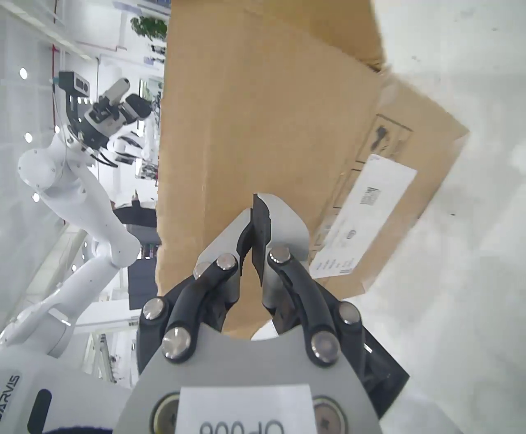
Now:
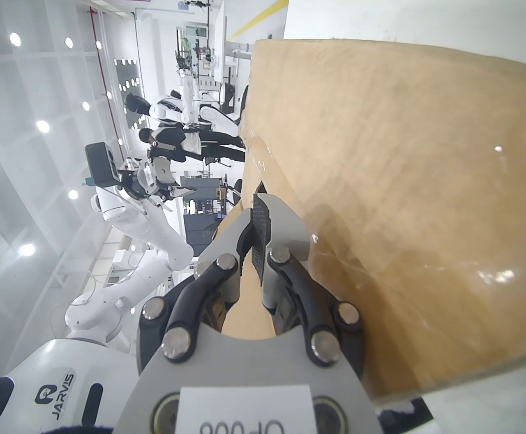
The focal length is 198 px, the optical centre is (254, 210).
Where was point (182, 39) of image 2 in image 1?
[144, 89]
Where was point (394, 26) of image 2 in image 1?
hidden
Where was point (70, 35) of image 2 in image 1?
[26, 67]
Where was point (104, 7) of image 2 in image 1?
[68, 47]
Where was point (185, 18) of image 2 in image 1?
[149, 71]
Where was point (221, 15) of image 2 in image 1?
hidden
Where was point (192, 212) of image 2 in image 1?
[137, 256]
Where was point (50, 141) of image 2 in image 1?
out of view
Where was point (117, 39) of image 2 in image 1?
hidden
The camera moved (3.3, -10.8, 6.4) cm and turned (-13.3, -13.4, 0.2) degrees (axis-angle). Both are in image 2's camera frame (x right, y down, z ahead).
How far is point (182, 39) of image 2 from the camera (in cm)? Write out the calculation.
Same point in image 1: (144, 89)
Lens distortion: too large to triangulate
Depth ≈ 535.6 cm
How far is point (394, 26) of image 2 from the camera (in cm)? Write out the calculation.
Same point in image 1: hidden, so can't triangulate
Depth ≈ 20.4 cm
